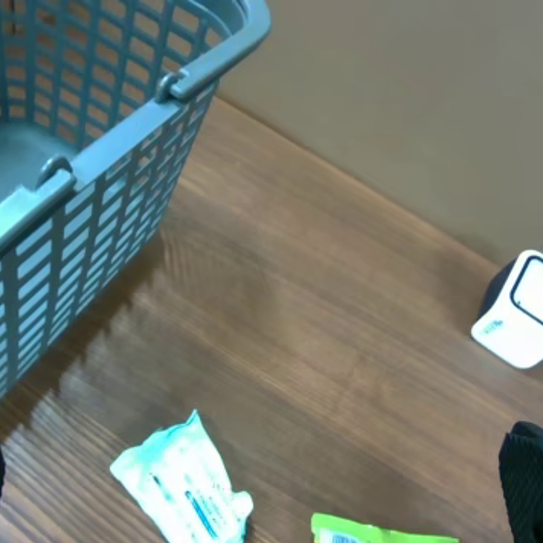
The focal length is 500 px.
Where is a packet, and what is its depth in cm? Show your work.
Position in the image: (170, 472)
Opposite edges: (152, 518), (225, 472)
Size in the image = sqrt((225 - 152)**2 + (518 - 472)**2) = 86 px
True size ~ 6.7 cm
Distance = focal length * true size / size in the image = 500 * 6.7 / 86 = 39.0 cm
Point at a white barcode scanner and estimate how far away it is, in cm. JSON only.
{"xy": [528, 307], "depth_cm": 59.9}
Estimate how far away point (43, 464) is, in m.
0.401
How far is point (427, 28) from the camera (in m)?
0.576
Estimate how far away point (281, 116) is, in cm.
74.5
